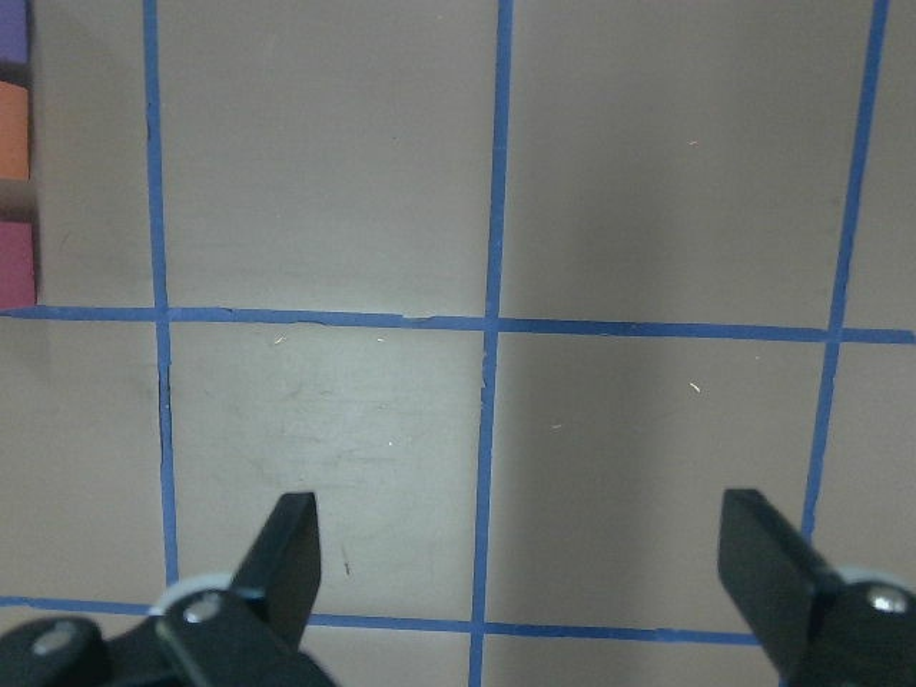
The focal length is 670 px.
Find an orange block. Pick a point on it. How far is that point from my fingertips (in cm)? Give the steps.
Where the fingertips would meet: at (517, 503), depth ≈ 15.9 cm
Orange block: at (15, 96), depth ≈ 45.3 cm
Ahead = object depth - fingertip depth = 45.3 - 15.9 = 29.4 cm
Right of the fingertips ≈ -32.1 cm
Down from the fingertips ≈ -20.5 cm
Total distance = √(ahead² + right² + down²) = √(29.4² + (-32.1)² + (-20.5)²) = 48.1 cm
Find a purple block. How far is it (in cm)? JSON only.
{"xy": [15, 29], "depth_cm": 44.8}
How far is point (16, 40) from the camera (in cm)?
45.1
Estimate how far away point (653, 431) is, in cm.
48.6
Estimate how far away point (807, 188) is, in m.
0.45
